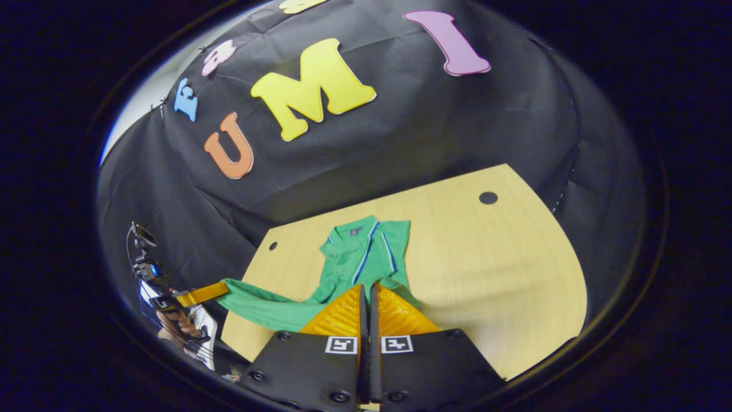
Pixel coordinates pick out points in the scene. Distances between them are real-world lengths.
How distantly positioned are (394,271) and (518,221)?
33.8 centimetres

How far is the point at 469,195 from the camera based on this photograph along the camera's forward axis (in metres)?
0.480

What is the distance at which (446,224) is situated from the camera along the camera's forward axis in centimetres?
44.4

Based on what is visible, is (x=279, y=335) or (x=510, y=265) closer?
(x=279, y=335)

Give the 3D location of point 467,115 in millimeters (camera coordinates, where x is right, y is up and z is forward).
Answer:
(293, 317, 405)

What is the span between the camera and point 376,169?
58.5cm

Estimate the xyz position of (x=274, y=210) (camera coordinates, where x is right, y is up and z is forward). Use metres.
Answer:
(-0.425, 0.002, 0.765)

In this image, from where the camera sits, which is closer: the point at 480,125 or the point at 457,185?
the point at 480,125

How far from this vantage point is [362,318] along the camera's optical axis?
89 millimetres

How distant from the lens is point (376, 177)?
607 mm

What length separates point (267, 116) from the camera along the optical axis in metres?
0.480

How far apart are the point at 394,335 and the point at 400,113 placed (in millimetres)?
535

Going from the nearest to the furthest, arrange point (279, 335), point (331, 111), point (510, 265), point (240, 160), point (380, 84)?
point (279, 335)
point (510, 265)
point (380, 84)
point (331, 111)
point (240, 160)

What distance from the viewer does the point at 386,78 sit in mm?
369

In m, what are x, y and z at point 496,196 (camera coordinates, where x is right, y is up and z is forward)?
(0.366, 0.047, 0.424)

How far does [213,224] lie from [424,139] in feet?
3.544

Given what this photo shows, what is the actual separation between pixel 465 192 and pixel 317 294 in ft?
1.730

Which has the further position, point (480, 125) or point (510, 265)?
point (480, 125)

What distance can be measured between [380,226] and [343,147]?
300 millimetres

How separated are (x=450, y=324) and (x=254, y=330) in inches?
24.36

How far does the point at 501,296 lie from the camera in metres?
0.241

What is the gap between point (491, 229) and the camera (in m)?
0.364

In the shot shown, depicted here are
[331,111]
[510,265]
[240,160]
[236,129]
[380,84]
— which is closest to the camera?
[510,265]
